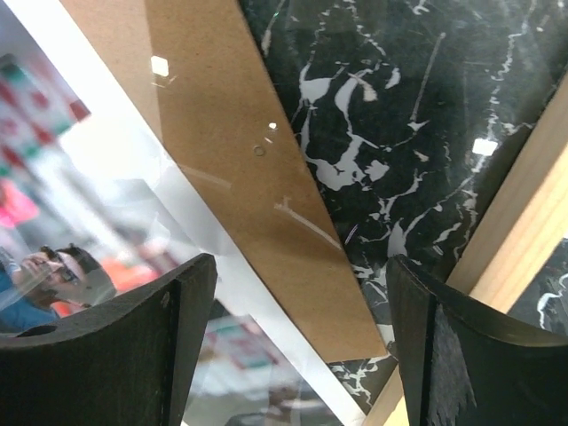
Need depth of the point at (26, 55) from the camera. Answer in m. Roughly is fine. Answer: 0.13 m.
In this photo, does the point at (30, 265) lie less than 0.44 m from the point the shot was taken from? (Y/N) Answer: Y.
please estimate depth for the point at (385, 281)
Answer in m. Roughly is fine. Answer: 0.15 m.
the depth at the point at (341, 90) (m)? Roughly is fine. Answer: 0.12 m.
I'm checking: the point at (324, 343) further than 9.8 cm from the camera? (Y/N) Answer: Y.
